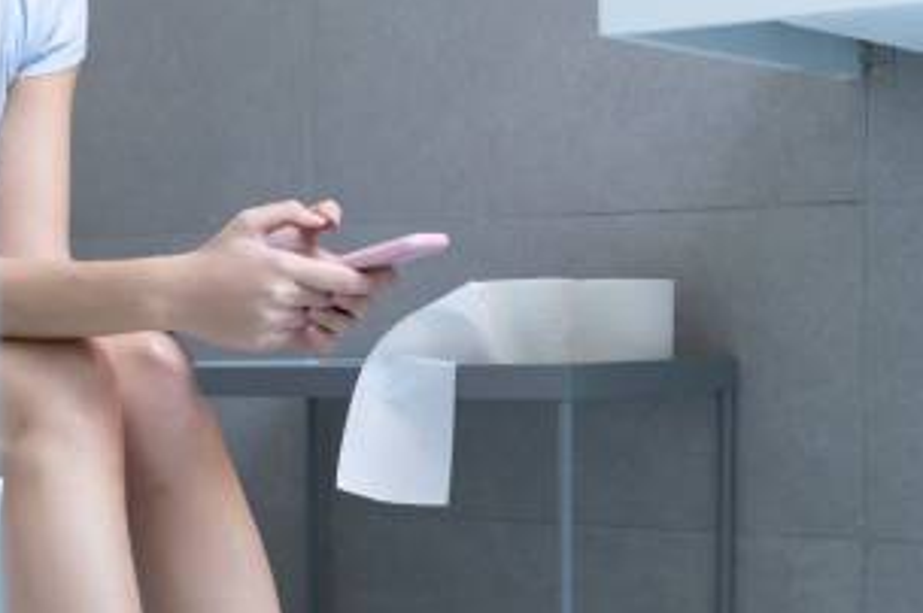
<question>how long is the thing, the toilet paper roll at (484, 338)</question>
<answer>Roughly 30 cm</answer>
